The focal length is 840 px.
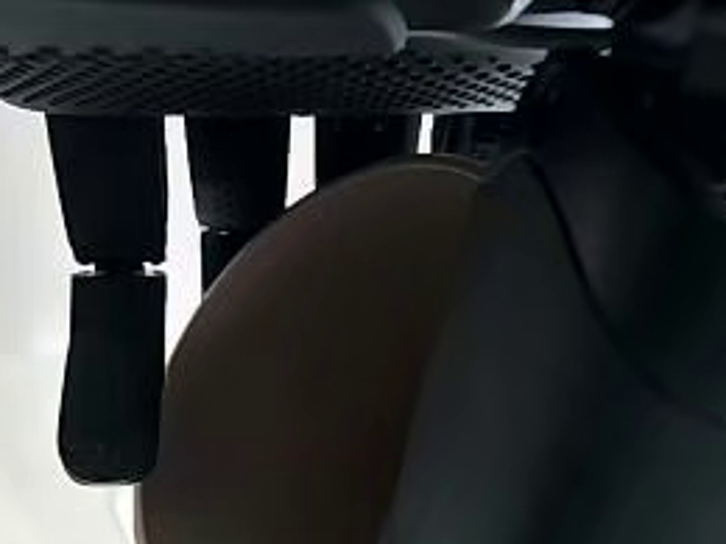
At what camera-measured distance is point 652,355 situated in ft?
0.172

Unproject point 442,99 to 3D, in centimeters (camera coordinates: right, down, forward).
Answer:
(1.0, -2.2, 10.9)

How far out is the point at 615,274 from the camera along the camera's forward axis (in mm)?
54

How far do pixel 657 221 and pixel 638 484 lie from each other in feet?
0.055

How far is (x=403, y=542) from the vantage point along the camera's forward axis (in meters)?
0.075

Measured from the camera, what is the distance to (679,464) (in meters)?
0.054

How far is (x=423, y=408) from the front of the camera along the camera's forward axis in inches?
2.87

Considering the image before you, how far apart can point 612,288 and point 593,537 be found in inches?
0.66

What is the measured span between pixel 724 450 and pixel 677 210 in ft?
0.049

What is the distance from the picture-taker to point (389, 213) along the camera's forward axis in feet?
0.432

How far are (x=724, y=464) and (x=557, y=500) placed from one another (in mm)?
11

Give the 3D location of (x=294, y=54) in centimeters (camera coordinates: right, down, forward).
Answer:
(-0.5, -1.7, 6.6)

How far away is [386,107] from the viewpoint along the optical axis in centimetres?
11.5

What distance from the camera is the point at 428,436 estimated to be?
7.1 centimetres

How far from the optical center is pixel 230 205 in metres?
0.162

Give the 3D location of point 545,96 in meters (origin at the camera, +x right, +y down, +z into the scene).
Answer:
(0.013, -0.012, 0.060)
